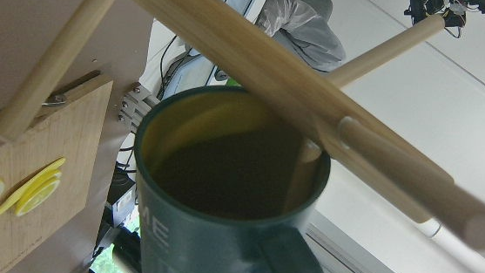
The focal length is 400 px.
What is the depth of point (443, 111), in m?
2.492
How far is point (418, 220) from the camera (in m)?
0.161
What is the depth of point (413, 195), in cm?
10.0
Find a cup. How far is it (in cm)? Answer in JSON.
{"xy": [218, 155], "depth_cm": 20.4}
